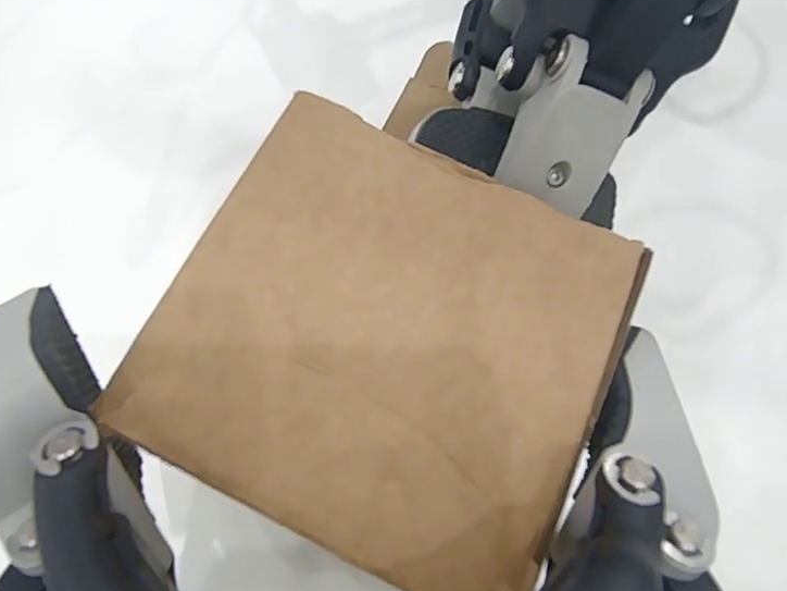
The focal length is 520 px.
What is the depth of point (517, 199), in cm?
10.6
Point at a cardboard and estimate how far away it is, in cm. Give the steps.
Pixel: (384, 346)
Endpoints: (192, 252), (580, 447)
Apparent span = √((580 - 192)² + (447 - 252)²) = 434 px
True span ≈ 8.0 cm
Distance = focal length × true span / apparent span = 520 × 8.0 / 434 = 9.6 cm
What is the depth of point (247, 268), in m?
0.099
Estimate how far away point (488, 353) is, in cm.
9.5
